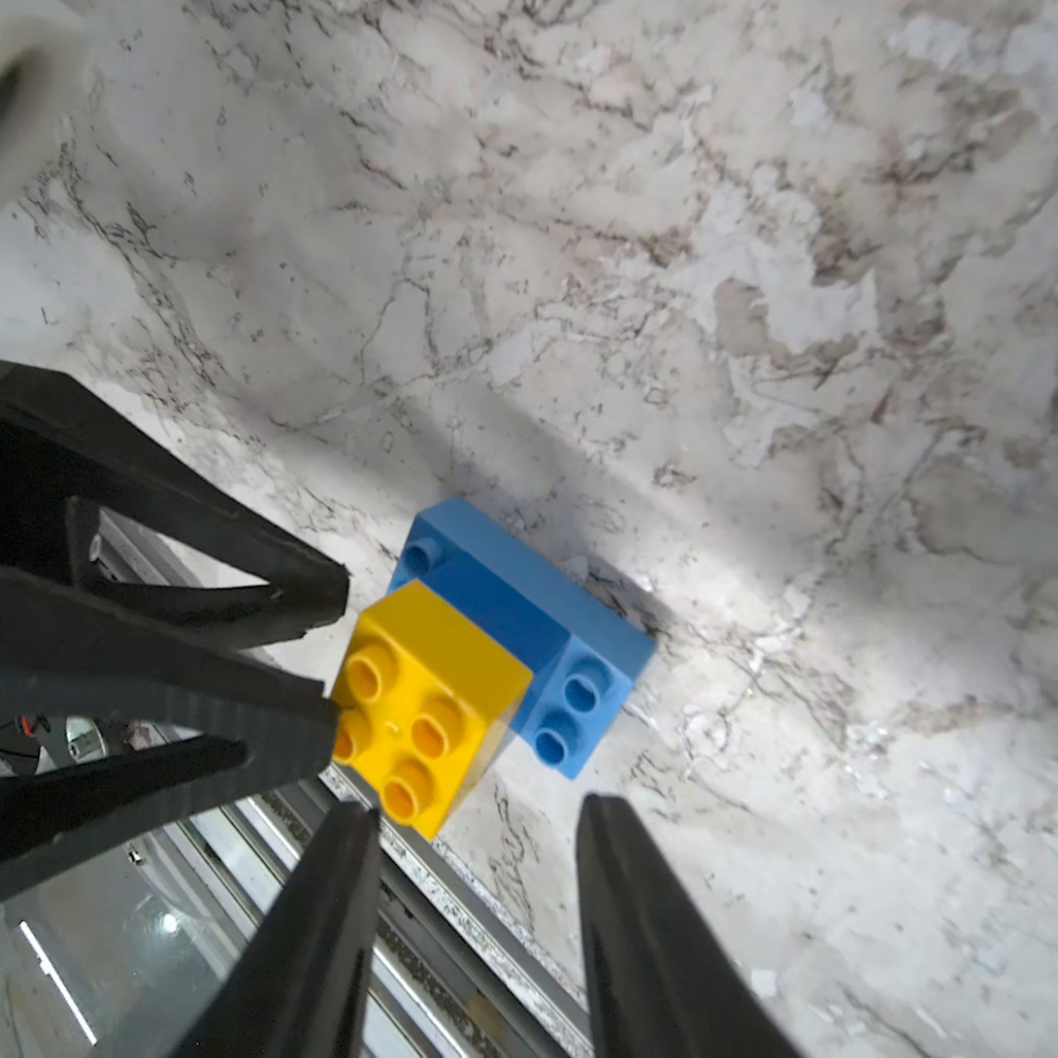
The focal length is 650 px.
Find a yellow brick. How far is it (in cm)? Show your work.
Location: (427, 687)
Opposite edges: (360, 774), (474, 625)
Apparent size = √((474 − 360)² + (774 − 625)²) = 188 px
Actual size ≈ 3.5 cm
Depth = focal length × actual size ÷ apparent size = 650 × 3.5 ÷ 188 = 12.1 cm
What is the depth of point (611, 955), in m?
0.077
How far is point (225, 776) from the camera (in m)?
0.118
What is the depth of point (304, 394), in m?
0.206
